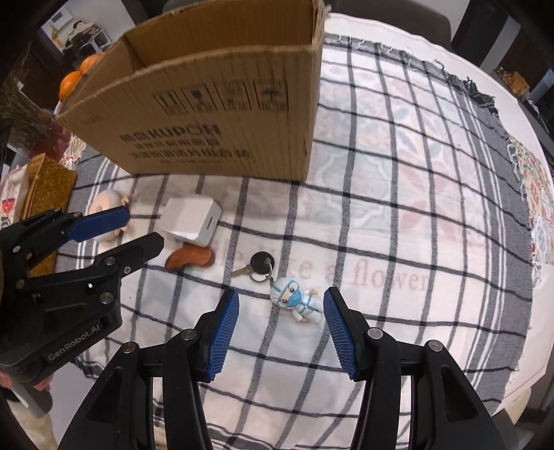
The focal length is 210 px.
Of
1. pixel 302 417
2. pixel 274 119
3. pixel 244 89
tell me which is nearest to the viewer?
pixel 244 89

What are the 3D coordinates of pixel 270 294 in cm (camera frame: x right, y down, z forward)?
(-0.8, 4.8, 17.7)

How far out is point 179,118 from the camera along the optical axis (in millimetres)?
117

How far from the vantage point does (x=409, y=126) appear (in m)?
0.217

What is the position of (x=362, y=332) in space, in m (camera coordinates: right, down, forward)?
(0.033, 0.037, 0.074)

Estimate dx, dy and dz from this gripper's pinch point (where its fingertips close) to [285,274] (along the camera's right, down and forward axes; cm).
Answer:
(0.4, -0.3, 6.7)

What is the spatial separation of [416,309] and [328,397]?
0.128 metres

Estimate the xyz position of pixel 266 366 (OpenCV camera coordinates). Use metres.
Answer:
(-0.013, 0.125, 0.181)

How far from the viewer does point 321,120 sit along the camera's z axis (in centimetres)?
22.5

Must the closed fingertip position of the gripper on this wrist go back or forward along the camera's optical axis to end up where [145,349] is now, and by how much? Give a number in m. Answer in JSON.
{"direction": "back", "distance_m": 0.064}

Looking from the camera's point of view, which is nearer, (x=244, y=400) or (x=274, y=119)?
(x=274, y=119)

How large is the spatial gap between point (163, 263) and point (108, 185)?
0.557 feet

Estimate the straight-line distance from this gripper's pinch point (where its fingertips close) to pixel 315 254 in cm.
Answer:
7.8

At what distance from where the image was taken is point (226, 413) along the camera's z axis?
17.1 cm

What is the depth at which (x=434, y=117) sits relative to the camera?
219mm

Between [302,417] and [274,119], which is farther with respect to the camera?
[302,417]

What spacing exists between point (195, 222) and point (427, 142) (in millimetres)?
294

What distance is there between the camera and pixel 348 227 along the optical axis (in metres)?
0.200

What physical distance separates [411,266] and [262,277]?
0.496 feet

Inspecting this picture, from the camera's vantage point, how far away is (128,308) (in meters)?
0.200

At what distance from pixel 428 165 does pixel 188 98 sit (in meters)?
0.260

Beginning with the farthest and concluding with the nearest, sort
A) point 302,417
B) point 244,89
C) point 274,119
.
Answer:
point 302,417
point 274,119
point 244,89

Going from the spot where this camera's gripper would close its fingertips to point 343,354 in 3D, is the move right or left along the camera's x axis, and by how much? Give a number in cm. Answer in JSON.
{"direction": "right", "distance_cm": 2.4}

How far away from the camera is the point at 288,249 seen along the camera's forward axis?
20.0cm

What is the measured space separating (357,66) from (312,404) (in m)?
0.462

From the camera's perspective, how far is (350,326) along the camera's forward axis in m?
0.078
